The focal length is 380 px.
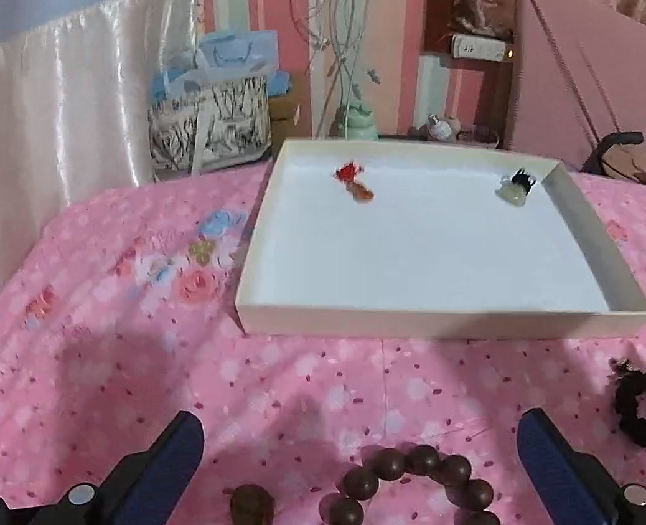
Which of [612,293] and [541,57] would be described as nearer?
[612,293]

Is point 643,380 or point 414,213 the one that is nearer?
point 643,380

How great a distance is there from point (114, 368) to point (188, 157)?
0.468 m

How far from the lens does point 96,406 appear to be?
0.217 metres

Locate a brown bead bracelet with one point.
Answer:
(411, 524)

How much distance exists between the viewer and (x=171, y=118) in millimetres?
585

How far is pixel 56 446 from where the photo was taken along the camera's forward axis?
0.190 metres

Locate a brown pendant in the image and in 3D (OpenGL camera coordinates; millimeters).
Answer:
[252, 510], at (-42, -133, -176)

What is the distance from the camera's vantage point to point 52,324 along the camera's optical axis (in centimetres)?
27.2

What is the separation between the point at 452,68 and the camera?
36.68 inches

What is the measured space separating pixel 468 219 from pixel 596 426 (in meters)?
0.228

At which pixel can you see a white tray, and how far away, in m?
(589, 318), 0.234 m

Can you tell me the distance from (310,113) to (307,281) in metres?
0.844

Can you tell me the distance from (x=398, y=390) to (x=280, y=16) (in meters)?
0.957

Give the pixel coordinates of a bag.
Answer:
[208, 127]

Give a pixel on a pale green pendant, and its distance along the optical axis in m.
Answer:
[514, 187], 0.384 m

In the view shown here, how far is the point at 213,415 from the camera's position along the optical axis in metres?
0.220

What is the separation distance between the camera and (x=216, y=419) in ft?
0.717

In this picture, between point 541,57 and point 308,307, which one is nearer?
point 308,307

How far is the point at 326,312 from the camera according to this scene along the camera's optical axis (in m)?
0.247

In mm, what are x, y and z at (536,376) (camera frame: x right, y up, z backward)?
(150, -78, -233)

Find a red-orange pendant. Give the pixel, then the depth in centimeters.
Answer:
[351, 182], 39.5 centimeters

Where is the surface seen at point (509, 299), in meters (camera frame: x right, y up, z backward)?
(0.151, -0.028, -0.286)
